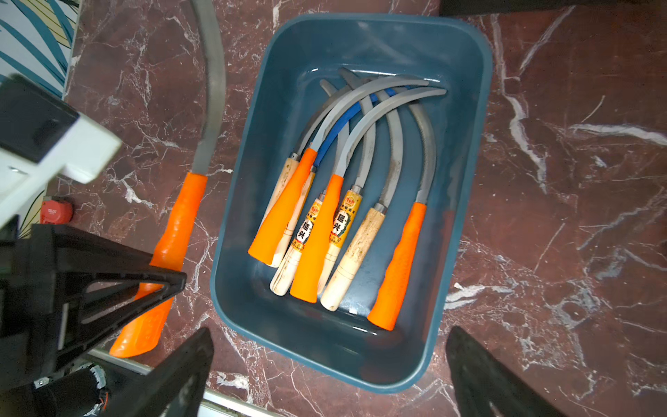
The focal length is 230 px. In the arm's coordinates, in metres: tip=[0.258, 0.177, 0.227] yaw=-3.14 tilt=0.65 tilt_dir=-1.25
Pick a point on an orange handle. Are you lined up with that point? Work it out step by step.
Orange handle: pixel (383, 316)
Where the gripper would land if lowered vertically: (367, 274)
Gap right in the picture ≈ 0.019 m
Gap up in the picture ≈ -0.042 m
Picture right, in the arm's axes = (cos(yaw), sin(yaw)) = (cos(-3.14), sin(-3.14)) = (-1.000, -0.002)
Picture up, in the arm's axes = (-sin(yaw), cos(yaw)) = (0.002, -1.000)
Move = gap right * picture right + gap up * picture up = 0.019 * (-1.000, -0.002) + (-0.042) * (0.002, -1.000) = (-0.019, 0.042) m
Target = tip + move = (0.258, 0.177) + (-0.019, 0.042) = (0.239, 0.219) m
Length of the move = sqrt((-0.019)^2 + 0.042^2) = 0.046 m
Lined up (within 0.02 m)? 0.046 >= 0.02, so no
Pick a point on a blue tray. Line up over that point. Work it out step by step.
Blue tray: pixel (434, 48)
Where the gripper would land if lowered vertically: (367, 274)
Gap right in the picture ≈ 0.083 m
Gap up in the picture ≈ 0.243 m
Picture right, in the arm's axes = (cos(yaw), sin(yaw)) = (cos(-3.14), sin(-3.14)) = (-1.000, -0.002)
Picture up, in the arm's axes = (-sin(yaw), cos(yaw)) = (0.002, -1.000)
Move = gap right * picture right + gap up * picture up = 0.083 * (-1.000, -0.002) + 0.243 * (0.002, -1.000) = (-0.083, -0.243) m
Target = tip + move = (0.258, 0.177) + (-0.083, -0.243) = (0.175, -0.066) m
Length of the move = sqrt((-0.083)^2 + (-0.243)^2) = 0.257 m
Already lined up (within 0.02 m)? 0.257 >= 0.02, so no
